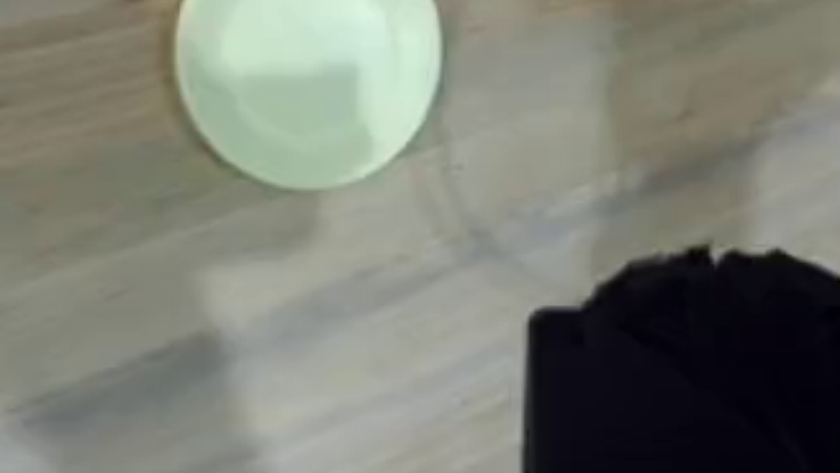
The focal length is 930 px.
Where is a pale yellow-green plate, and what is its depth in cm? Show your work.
Location: (306, 16)
Edges: (178, 50), (440, 50)
Size in pixels = 440 - 178 = 262 px
True size ≈ 11.2 cm
Distance = focal length × true size / size in pixels = 930 × 11.2 / 262 = 39.8 cm
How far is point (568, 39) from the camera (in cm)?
46.4
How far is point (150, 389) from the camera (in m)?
0.386
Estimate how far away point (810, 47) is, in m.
0.560
